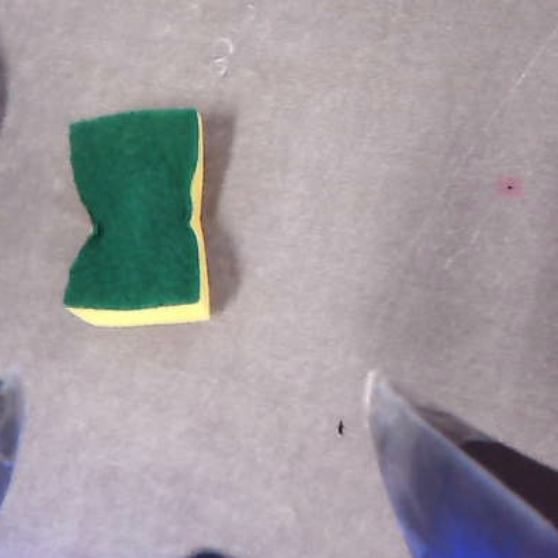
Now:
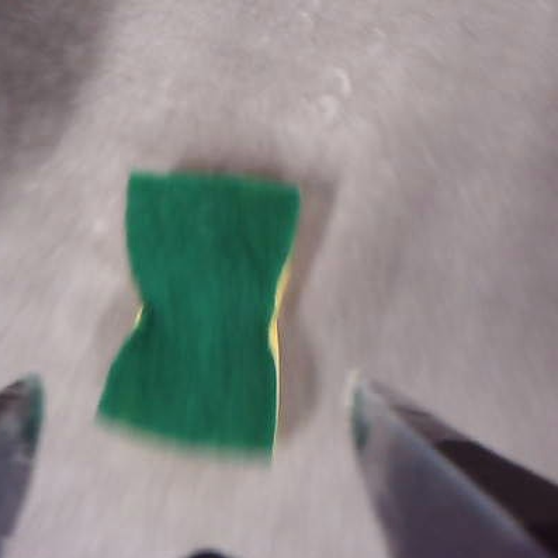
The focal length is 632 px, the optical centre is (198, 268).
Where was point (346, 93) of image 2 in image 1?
[232, 51]
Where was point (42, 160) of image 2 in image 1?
[11, 144]
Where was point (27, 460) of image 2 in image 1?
on the gripper
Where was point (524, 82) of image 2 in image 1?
[359, 18]
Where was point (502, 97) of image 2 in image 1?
[344, 31]
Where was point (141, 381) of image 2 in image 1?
[93, 266]
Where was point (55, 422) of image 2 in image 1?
[38, 337]
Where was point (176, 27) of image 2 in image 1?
[102, 32]
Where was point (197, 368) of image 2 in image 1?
[136, 251]
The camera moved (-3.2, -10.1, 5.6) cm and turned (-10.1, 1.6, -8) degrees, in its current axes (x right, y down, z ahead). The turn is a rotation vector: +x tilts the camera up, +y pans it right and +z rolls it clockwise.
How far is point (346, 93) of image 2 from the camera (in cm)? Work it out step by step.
In image 1: (232, 51)
Lens distortion: small
Corrected for the turn = (232, 51) rotated by (10.1, -1.6, 8) degrees = (257, -76)
Disparity in y = -76 - 93 = -169 px
Pixels from centre = -76 - 268 = -344 px
Depth = (focal length × move down - pixels from centre × move ahead) / disparity = (632 × (-10.1) - (-344) × 5.6) / (-169) = (-6383.2 - (-1926.4)) / (-169) = -4456.8 / (-169) = 26.4 cm
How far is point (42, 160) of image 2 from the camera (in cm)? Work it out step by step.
In image 1: (11, 144)
Lens distortion: small
Corrected for the turn = (11, 144) rotated by (10.1, -1.6, 8) degrees = (9, -7)
Disparity in y = -7 - 160 = -167 px
Pixels from centre = -7 - 268 = -275 px
Depth = (focal length × move down - pixels from centre × move ahead) / disparity = (632 × (-10.1) - (-275) × 5.6) / (-167) = (-6383.2 - (-1540)) / (-167) = -4843.2 / (-167) = 29.0 cm
